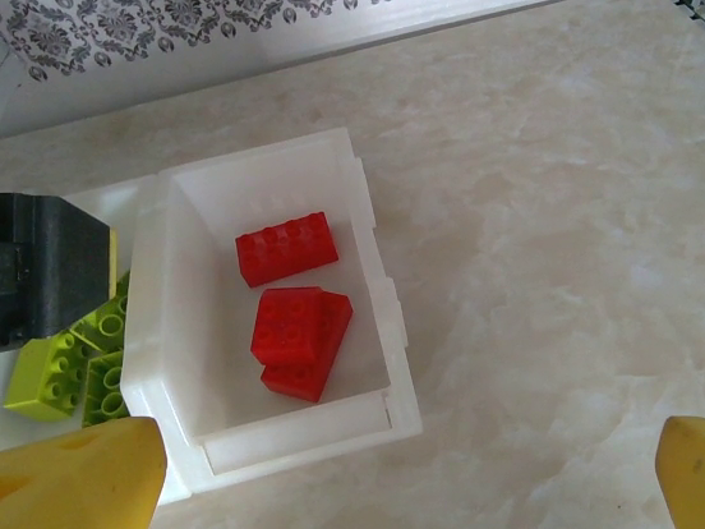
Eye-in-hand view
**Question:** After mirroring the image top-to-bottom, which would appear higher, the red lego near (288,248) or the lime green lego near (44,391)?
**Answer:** The lime green lego

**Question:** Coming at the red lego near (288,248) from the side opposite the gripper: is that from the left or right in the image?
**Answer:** Left

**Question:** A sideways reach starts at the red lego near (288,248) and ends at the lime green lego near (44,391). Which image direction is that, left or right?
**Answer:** Left

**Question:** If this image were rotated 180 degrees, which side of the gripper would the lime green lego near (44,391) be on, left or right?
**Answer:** Right

